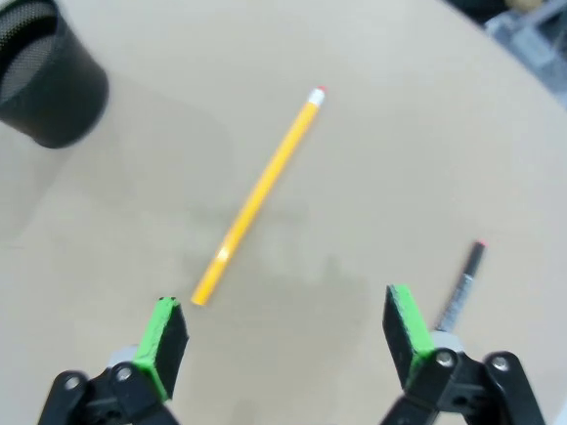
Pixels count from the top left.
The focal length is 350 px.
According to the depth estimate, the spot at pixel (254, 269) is 24.9 cm from the camera.
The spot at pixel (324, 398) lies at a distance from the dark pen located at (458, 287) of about 14.3 cm.
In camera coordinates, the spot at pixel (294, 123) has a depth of 26.1 cm.
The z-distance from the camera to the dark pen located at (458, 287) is 26.8 cm.
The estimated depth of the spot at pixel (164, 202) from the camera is 24.3 cm.
